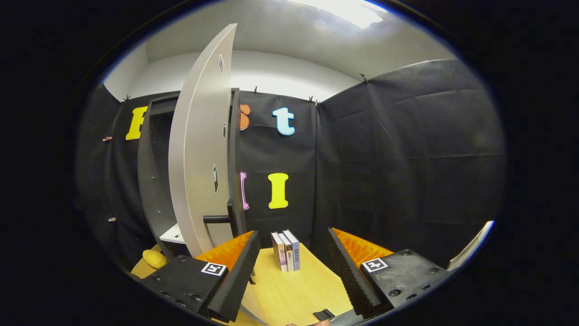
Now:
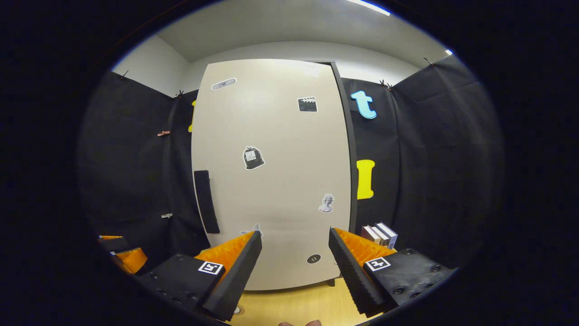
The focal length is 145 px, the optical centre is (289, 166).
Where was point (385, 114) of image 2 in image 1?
[305, 130]
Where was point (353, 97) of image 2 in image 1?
[274, 113]
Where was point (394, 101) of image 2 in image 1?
[317, 118]
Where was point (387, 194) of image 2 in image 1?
[302, 204]
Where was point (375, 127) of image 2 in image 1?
[292, 142]
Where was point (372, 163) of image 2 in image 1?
[285, 176]
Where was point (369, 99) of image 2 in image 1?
[290, 116]
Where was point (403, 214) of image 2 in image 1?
[320, 222]
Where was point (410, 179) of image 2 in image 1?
[324, 190]
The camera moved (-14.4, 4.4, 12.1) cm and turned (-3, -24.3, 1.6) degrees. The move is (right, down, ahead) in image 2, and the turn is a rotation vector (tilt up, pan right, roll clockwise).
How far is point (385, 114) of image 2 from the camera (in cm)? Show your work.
In image 1: (305, 130)
Lens distortion: too large to triangulate
Depth: about 83.5 cm
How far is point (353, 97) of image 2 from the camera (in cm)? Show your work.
In image 1: (274, 113)
Lens distortion: too large to triangulate
Depth: about 84.9 cm
